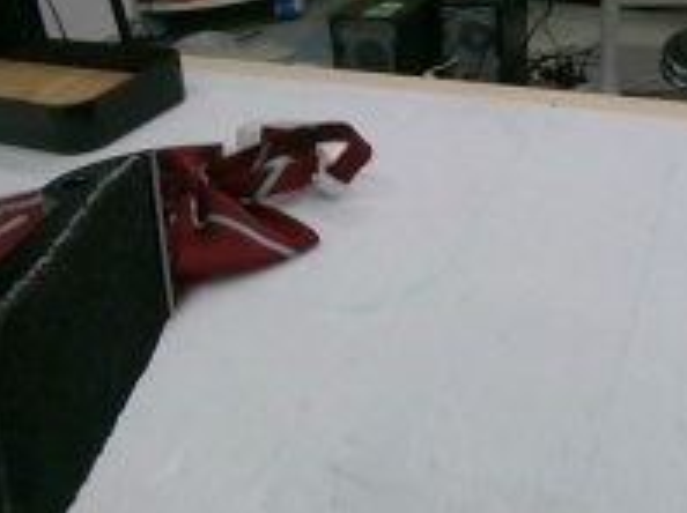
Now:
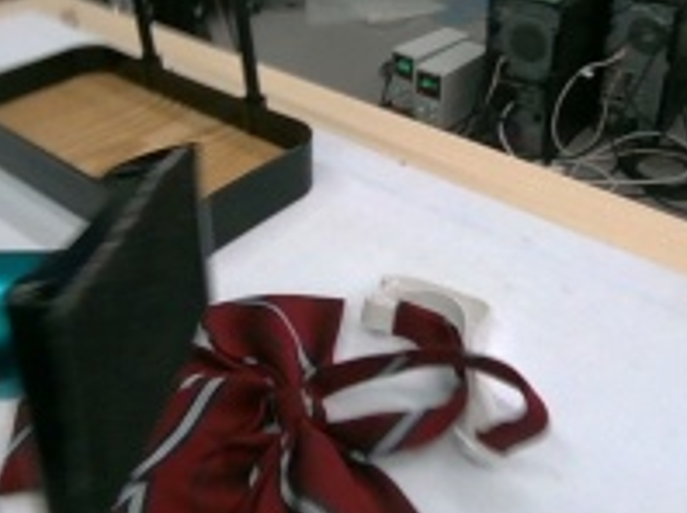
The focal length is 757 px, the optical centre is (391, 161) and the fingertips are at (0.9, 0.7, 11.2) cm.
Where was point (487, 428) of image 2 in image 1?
[331, 163]
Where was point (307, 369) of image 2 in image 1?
[200, 166]
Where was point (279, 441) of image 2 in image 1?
[188, 201]
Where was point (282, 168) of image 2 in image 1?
[160, 77]
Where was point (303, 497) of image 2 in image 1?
[210, 214]
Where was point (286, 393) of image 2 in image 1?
[188, 178]
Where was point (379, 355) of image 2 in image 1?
[250, 147]
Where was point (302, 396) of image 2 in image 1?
[200, 176]
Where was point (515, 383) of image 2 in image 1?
[346, 135]
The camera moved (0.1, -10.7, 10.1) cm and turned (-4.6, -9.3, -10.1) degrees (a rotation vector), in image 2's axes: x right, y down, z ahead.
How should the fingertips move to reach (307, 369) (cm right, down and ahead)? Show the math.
Same point in image 1: (200, 166)
Lens distortion: small
Corrected for the turn = (200, 166) rotated by (4.6, 9.3, 10.1) degrees = (333, 84)
Disparity in y = 84 - 369 = -285 px
Pixels from centre = 84 - 161 = -77 px
Depth = (focal length * move down - pixels from centre * move ahead) / disparity = (757 * (-10.7) - (-77) * 10.1) / (-285) = (-8099.9 - (-777.7)) / (-285) = -7322.2 / (-285) = 25.7 cm
Right of the camera = (x - centre x) * depth / focal length = (307 - 391) * 25.7 / 757 = -2.9 cm
Down from the camera = (y - centre y) * depth / focal length = (369 - 161) * 25.7 / 757 = 7.1 cm
Offset = (right, down, depth) - fingertips = (-2.9, 7.1, 25.7) - (0.9, 0.7, 11.2) = (-3.8, 6.4, 14.5) cm
Between the fingers? no
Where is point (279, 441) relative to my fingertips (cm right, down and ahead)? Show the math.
Same point in image 1: (188, 201)
Lens distortion: small
Corrected for the turn = (188, 201) rotated by (4.6, 9.3, 10.1) degrees = (316, 116)
Disparity in y = 116 - 441 = -325 px
Pixels from centre = 116 - 161 = -45 px
Depth = (focal length * move down - pixels from centre * move ahead) / disparity = (757 * (-10.7) - (-45) * 10.1) / (-325) = (-8099.9 - (-454.5)) / (-325) = -7645.4 / (-325) = 23.5 cm
Right of the camera = (x - centre x) * depth / focal length = (279 - 391) * 23.5 / 757 = -3.5 cm
Down from the camera = (y - centre y) * depth / focal length = (441 - 161) * 23.5 / 757 = 8.7 cm
Offset = (right, down, depth) - fingertips = (-3.5, 8.7, 23.5) - (0.9, 0.7, 11.2) = (-4.4, 8.0, 12.3) cm
Between the fingers? no
